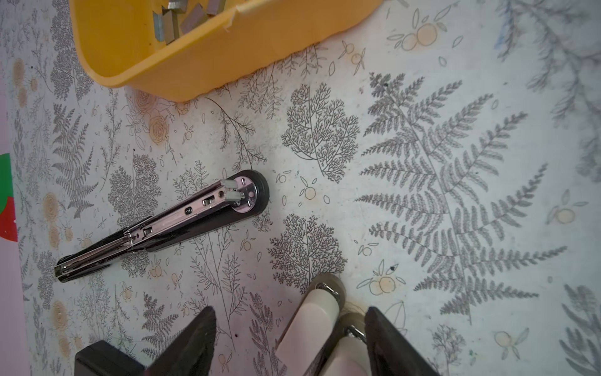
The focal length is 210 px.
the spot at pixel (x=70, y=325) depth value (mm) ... 295
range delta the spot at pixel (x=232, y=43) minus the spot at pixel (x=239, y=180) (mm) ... -47
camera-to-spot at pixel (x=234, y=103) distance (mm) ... 188
